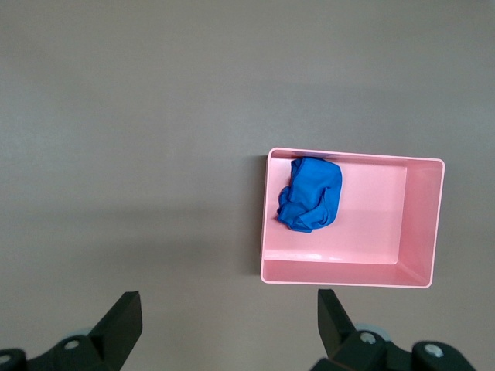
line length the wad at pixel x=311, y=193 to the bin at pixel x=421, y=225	22.9 centimeters
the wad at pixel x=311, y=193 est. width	11.5 centimeters
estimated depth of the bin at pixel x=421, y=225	58.7 centimeters
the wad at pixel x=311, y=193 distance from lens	58.4 centimeters
